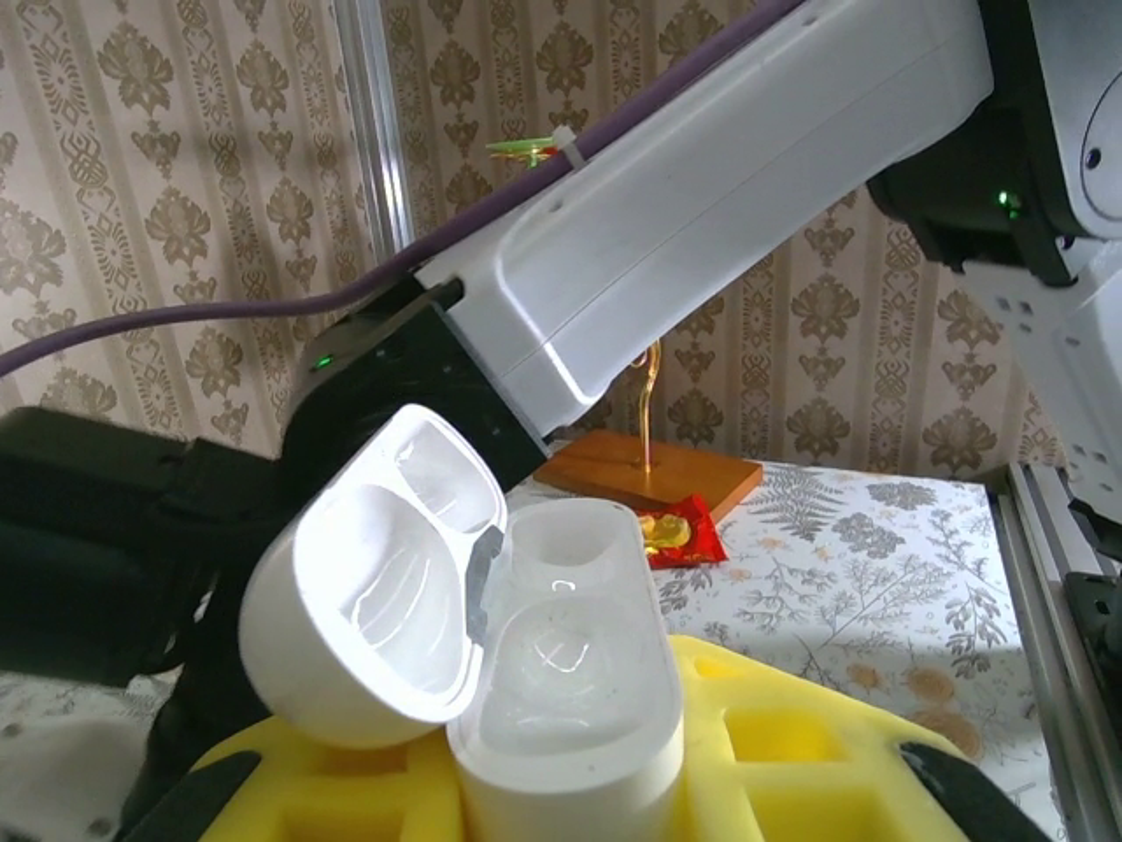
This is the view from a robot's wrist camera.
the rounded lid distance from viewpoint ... 6.1 cm
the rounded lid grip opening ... 2.2 cm
